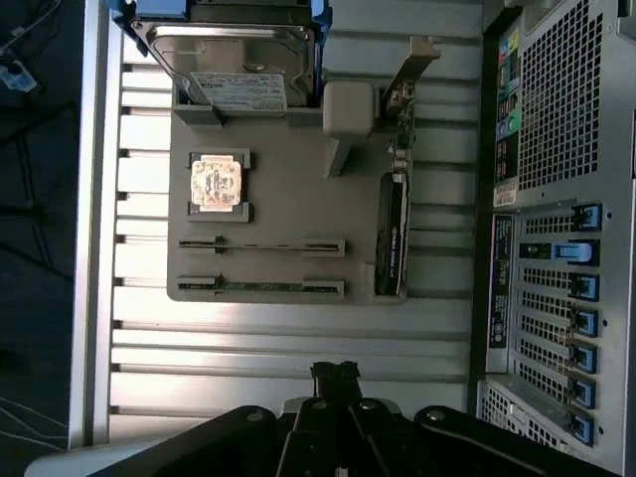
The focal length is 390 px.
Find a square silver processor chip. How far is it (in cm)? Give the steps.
Location: (215, 181)
Endpoints: (216, 155), (216, 211)
Size in pixels = 211 - 155 = 56 px
Actual size ≈ 4.9 cm
Distance = focal length · actual size / size in pixels = 390 · 4.9 / 56 = 34.1 cm
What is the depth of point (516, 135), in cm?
31.6
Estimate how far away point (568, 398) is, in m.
0.24
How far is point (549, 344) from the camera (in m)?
0.29
